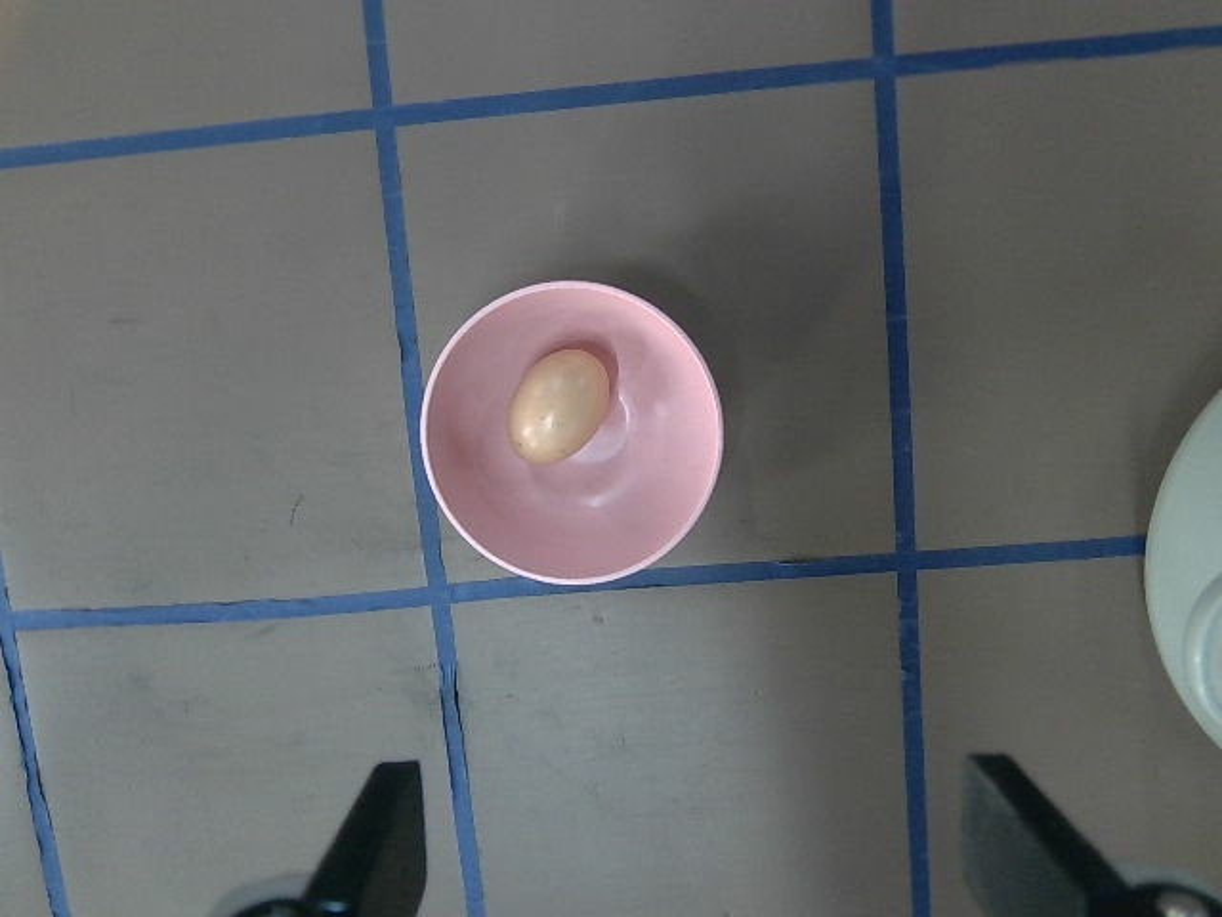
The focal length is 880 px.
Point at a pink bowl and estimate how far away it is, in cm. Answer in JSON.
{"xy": [592, 516], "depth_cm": 43.3}
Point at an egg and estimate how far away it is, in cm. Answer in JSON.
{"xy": [558, 409], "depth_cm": 41.1}
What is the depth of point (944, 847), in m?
0.463
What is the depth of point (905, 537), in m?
0.441
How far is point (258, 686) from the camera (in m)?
0.473
